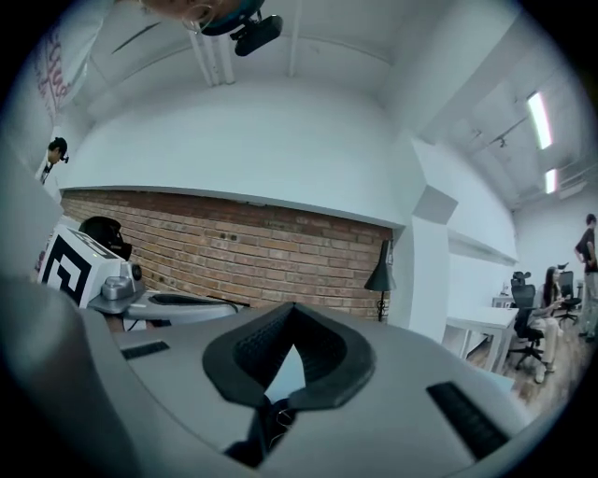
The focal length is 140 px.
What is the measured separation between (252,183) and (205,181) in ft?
0.969

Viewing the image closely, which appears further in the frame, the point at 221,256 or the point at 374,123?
the point at 374,123

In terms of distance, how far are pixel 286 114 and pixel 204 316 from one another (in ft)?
4.222

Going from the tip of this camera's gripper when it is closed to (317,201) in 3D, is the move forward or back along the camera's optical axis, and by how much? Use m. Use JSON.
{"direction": "forward", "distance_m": 0.648}

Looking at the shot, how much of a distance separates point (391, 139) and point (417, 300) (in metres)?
1.276

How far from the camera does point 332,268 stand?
32.33 inches

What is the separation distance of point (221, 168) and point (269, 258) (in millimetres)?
609

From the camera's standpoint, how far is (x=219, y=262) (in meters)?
0.756

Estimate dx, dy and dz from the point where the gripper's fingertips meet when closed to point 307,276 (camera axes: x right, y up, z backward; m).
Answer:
(0.063, -0.181, -0.690)

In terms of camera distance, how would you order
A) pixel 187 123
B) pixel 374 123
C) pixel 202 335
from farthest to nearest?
pixel 374 123 > pixel 187 123 > pixel 202 335

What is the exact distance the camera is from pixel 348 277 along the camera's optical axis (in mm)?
820

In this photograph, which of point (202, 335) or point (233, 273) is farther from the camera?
point (233, 273)

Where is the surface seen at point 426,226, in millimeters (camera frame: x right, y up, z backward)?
(854, 67, -747)

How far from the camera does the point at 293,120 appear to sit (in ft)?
2.884

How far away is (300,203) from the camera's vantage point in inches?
29.63

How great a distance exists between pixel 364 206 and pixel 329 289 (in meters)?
0.536

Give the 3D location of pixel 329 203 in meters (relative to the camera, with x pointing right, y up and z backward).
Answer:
(0.172, 0.180, -0.759)

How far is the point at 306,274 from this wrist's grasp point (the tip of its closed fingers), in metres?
0.714

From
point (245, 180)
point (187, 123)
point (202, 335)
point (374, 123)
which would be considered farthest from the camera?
point (374, 123)

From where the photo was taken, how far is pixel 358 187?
2.647 feet

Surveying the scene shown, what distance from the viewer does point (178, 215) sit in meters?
0.779

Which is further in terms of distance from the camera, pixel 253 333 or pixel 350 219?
pixel 350 219

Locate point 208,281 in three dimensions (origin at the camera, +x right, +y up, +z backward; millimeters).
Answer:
(-522, -264, -726)

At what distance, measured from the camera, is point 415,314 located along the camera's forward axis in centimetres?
62.5

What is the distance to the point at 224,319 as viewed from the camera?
0.074 m

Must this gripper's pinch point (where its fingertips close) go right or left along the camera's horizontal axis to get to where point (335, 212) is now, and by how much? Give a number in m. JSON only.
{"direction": "right", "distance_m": 0.223}

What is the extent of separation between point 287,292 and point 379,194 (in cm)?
83.3
